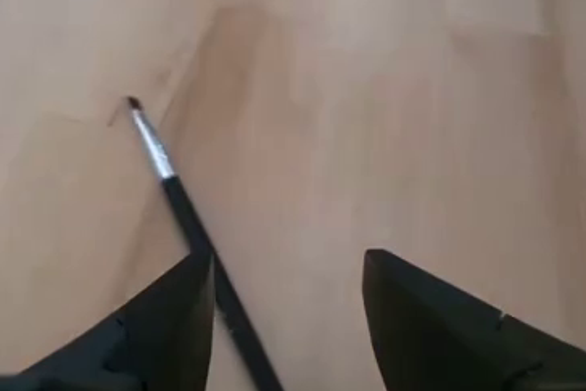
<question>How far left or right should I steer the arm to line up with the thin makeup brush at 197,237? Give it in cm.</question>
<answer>Left: 2.4 cm</answer>
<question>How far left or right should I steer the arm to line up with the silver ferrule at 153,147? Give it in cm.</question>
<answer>Left: 4.0 cm</answer>
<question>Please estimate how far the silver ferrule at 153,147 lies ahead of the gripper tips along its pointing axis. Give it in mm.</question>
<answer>About 66 mm</answer>
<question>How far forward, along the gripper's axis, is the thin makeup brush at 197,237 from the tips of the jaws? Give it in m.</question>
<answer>About 0.040 m</answer>
